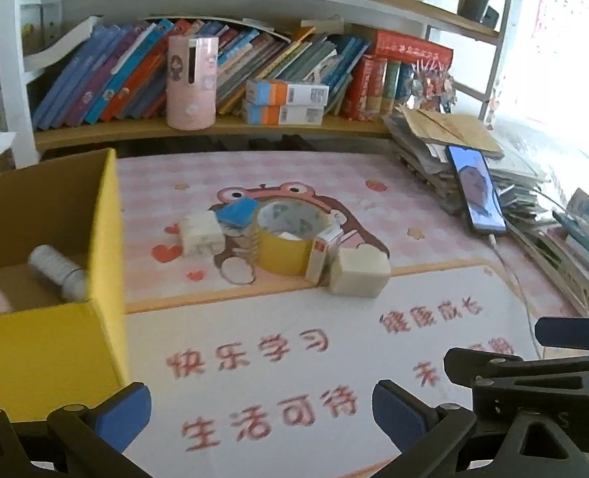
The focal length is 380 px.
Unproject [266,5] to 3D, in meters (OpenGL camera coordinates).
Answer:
(-0.050, 0.538, -0.746)

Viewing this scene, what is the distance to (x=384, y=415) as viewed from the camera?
11.9 centimetres

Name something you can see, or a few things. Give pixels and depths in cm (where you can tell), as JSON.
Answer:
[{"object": "small red-white box", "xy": [322, 251], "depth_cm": 36.1}, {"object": "yellow tape roll", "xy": [287, 236]}, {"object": "white cube", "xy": [200, 233], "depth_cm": 38.5}, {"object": "beige block", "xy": [360, 271], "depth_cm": 35.2}, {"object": "binder clip", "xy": [238, 213], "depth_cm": 46.1}, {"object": "white bottle", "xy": [56, 269], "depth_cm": 30.2}]

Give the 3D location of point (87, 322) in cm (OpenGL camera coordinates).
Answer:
(-10.6, -4.0, -16.9)

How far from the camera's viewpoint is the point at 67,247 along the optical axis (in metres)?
0.355

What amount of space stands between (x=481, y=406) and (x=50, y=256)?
1.197 feet

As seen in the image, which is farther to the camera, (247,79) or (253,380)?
(247,79)

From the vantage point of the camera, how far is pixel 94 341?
0.179 m

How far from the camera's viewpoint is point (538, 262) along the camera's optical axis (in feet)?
1.644

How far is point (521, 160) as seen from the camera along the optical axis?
643 mm

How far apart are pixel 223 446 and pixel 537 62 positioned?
1.492 metres

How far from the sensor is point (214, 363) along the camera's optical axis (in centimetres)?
28.6

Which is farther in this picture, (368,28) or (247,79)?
(368,28)

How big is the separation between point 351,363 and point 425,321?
10.5 cm

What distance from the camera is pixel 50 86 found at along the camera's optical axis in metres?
0.559

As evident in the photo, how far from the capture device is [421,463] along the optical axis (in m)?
0.065

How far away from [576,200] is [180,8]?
856mm

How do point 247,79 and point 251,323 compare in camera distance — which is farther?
point 247,79
